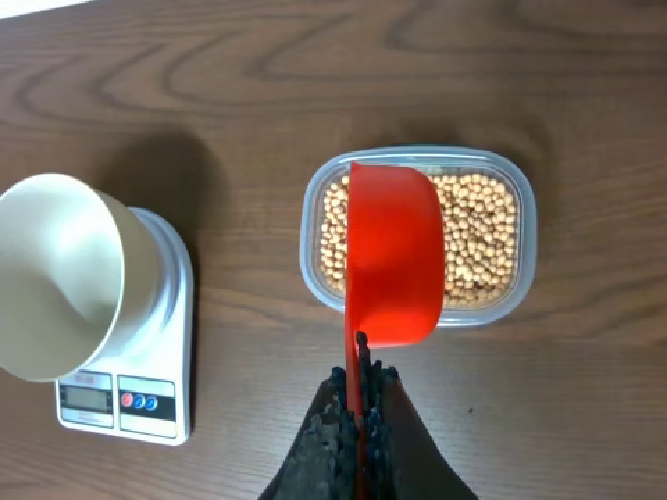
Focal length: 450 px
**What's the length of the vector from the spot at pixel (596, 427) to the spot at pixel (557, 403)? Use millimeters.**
30 millimeters

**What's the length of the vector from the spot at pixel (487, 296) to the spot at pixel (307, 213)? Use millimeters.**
139 millimeters

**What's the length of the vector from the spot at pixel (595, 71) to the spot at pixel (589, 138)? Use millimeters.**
53 millimeters

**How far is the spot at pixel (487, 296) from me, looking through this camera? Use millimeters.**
304 millimeters

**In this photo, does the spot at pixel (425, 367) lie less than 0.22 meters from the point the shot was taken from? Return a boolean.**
False

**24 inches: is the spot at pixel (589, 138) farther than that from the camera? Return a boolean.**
False

